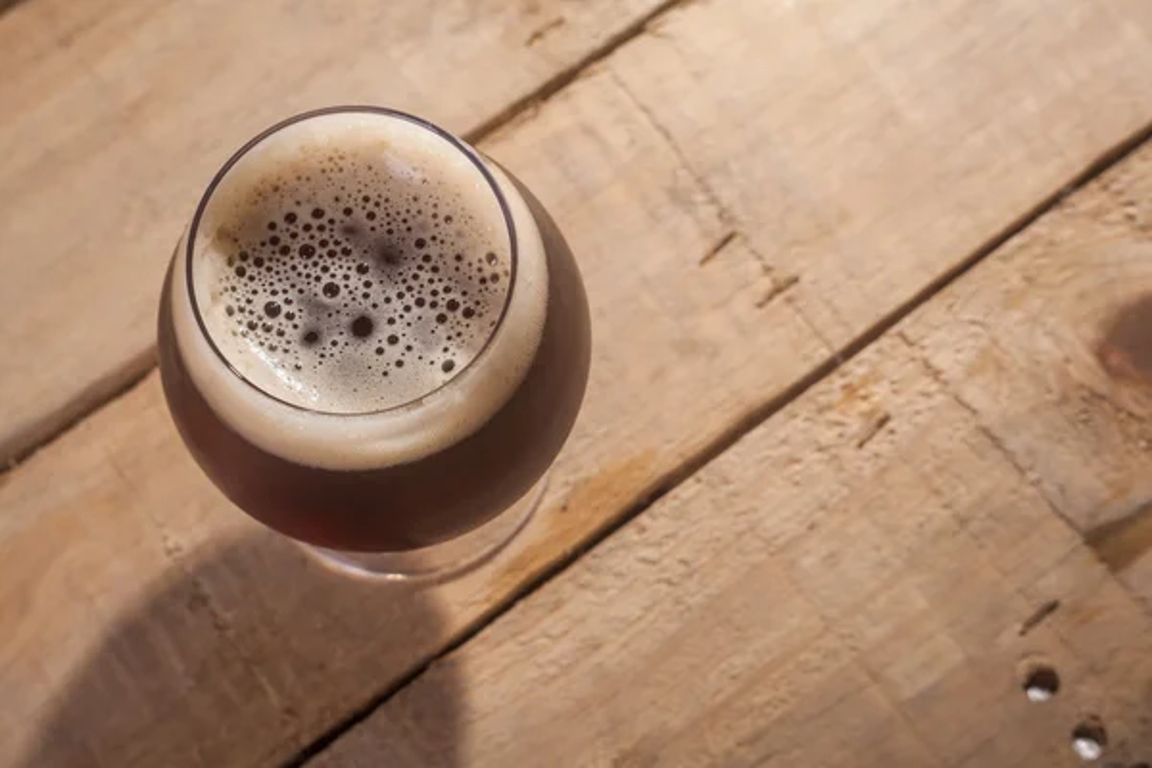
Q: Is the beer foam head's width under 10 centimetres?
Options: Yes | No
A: Yes
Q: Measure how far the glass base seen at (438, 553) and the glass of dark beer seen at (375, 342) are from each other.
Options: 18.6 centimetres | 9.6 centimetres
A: 9.6 centimetres
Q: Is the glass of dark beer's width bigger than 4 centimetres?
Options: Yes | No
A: Yes
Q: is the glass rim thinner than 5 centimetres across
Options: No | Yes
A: No
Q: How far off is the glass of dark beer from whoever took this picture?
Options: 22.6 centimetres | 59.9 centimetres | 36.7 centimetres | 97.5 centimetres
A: 36.7 centimetres
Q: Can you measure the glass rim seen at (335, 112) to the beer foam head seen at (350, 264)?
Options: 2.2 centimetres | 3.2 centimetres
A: 3.2 centimetres
